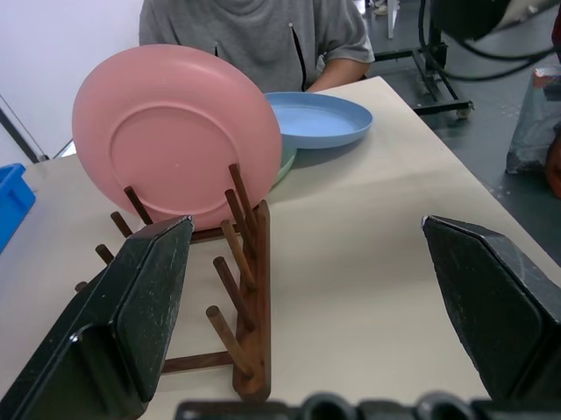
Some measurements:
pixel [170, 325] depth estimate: 8.2 cm.
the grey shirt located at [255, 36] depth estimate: 77.2 cm.
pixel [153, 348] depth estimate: 7.2 cm.
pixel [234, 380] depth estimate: 23.9 cm.
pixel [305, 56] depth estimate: 81.7 cm.
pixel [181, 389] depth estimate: 24.8 cm.
